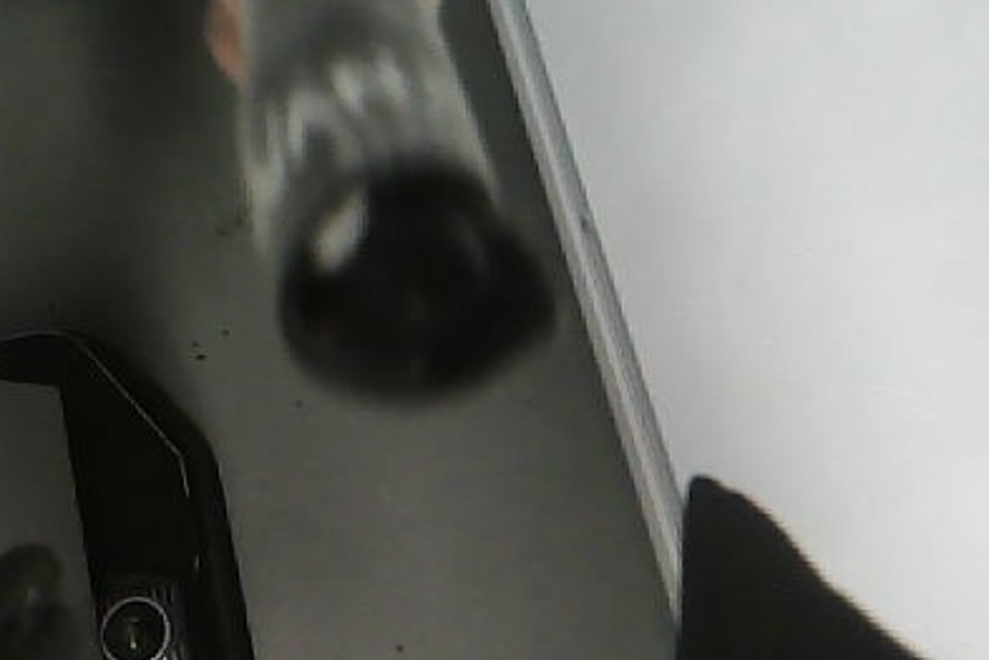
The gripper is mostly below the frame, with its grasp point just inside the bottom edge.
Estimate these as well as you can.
<question>To grab the whiteboard near x=874, y=94, do I steer left or right?</question>
<answer>Right</answer>
<question>fingertips to the blurred marker near x=358, y=144, full move in tool frame pls</question>
<answer>Left: 0.3 centimetres; up: 4.7 centimetres; forward: 0.1 centimetres</answer>
<question>Would a 19 centimetres advance of the TCP along its approach vector fall short of the whiteboard near x=874, y=94? Yes or no?</question>
<answer>Yes</answer>
